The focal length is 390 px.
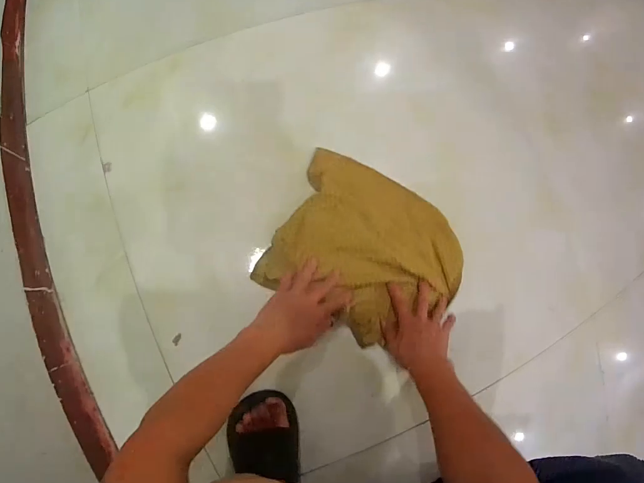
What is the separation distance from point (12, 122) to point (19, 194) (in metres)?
0.15

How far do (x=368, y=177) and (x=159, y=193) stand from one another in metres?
0.35

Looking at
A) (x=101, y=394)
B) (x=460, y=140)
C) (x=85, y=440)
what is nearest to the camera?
(x=85, y=440)

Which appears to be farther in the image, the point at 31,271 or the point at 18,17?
the point at 18,17

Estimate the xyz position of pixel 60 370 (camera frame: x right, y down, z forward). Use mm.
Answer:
(-416, 206, 483)

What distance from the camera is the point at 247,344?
44.3 cm

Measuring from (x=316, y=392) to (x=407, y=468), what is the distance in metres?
0.23

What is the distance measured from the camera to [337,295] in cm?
57.3

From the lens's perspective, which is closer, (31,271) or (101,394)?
(31,271)

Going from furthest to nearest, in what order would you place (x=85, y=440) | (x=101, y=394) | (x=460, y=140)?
(x=460, y=140)
(x=101, y=394)
(x=85, y=440)

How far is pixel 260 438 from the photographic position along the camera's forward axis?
1.780ft

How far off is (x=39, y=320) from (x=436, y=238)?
0.67 metres

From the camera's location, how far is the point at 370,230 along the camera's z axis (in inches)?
24.22

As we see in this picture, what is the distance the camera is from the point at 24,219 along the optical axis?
0.51 metres

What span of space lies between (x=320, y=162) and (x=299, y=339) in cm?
28.4

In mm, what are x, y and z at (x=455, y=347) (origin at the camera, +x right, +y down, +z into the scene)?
(234, 184, 627)

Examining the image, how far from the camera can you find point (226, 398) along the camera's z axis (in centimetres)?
37.4

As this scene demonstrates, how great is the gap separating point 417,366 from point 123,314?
0.46 meters

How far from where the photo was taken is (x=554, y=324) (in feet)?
2.13

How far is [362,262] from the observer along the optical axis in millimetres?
604

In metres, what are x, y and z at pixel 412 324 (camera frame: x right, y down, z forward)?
(0.132, 0.120, 0.540)

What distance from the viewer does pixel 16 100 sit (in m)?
0.54

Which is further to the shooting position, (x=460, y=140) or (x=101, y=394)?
(x=460, y=140)
